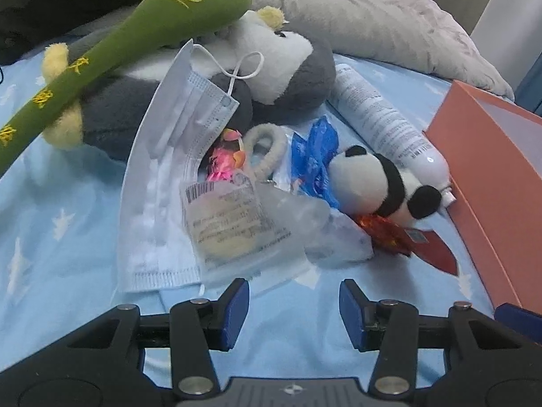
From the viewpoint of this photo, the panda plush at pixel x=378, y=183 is 29.0 cm away.
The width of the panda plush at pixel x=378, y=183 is 5.3 cm.
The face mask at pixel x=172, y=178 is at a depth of 24.3 cm.
